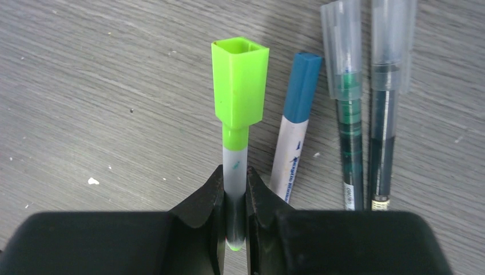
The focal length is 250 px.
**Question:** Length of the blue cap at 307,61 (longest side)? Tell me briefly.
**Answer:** It measures roughly 32 mm.

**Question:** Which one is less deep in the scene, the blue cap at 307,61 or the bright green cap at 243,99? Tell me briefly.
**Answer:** The bright green cap.

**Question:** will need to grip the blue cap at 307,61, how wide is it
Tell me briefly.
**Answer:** I'd say 12 mm.

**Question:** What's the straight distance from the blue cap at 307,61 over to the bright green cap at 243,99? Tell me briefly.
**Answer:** Straight line: 50 mm.

